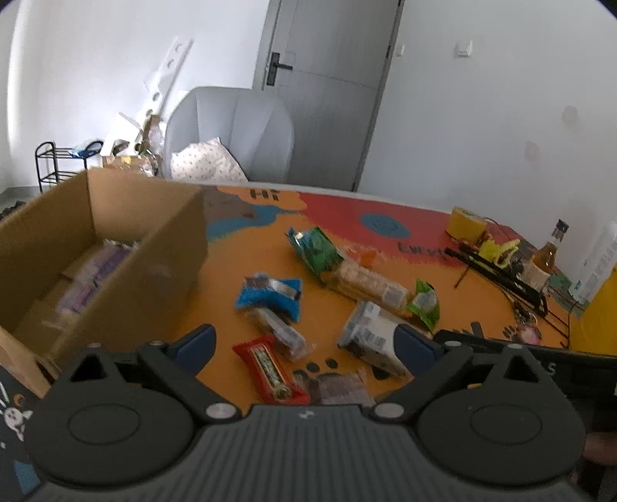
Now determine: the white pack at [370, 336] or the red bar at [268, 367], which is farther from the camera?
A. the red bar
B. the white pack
B
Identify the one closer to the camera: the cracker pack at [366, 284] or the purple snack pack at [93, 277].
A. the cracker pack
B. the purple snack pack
B
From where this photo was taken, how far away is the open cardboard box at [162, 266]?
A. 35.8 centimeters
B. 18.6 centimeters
B
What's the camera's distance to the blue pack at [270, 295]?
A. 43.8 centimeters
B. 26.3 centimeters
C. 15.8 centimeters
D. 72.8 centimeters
B
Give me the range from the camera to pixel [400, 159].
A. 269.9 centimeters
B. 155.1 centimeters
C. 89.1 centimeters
B
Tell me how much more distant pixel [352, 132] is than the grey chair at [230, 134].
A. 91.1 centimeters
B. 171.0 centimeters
A
